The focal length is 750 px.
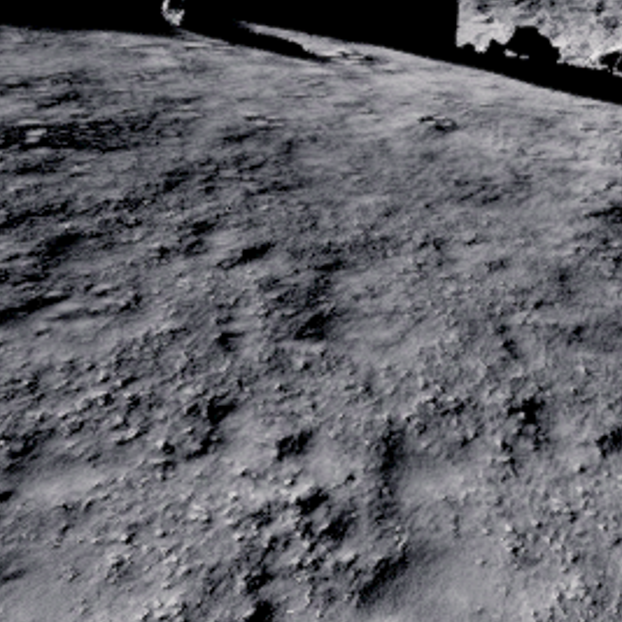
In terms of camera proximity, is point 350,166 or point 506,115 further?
point 506,115

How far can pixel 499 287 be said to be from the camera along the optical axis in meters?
12.2

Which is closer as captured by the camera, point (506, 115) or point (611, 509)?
point (611, 509)

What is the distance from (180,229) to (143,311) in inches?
89.4

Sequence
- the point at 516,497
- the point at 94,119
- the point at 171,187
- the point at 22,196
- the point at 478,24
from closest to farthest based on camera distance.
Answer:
1. the point at 516,497
2. the point at 22,196
3. the point at 171,187
4. the point at 94,119
5. the point at 478,24

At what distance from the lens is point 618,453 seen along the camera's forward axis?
942 centimetres

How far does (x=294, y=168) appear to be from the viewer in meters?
14.4

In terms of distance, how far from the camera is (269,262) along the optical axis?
38.2ft

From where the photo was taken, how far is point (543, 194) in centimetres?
1547

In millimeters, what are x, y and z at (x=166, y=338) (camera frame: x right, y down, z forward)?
(-1909, 393, 9729)

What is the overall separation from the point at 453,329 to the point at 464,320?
36 cm

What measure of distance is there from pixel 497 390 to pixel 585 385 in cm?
138

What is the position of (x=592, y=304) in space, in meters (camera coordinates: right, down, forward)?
(4.53, -0.07, 12.25)

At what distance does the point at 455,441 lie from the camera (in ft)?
29.8

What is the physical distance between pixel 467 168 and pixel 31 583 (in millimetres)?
12203

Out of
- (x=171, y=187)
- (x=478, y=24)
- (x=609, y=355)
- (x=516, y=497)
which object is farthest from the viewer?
(x=478, y=24)

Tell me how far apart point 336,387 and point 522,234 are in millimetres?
6078

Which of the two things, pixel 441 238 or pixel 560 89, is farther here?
pixel 560 89

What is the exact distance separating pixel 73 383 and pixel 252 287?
3.21 metres

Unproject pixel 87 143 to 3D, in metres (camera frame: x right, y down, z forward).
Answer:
(-4.12, -3.04, 13.79)

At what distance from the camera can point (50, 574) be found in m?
6.70

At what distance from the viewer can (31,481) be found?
296 inches

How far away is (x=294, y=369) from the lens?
968 centimetres
